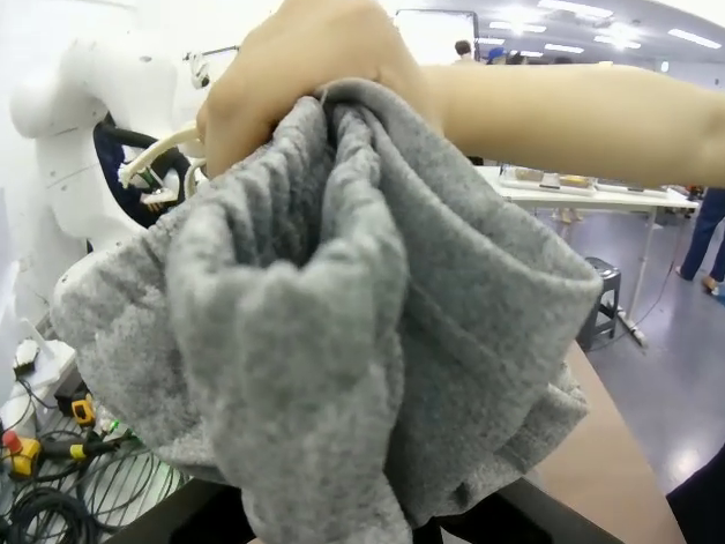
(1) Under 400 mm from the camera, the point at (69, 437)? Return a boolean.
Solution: false
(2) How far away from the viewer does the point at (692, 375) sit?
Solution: 66.7 in
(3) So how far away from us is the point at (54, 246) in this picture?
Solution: 97.7 in
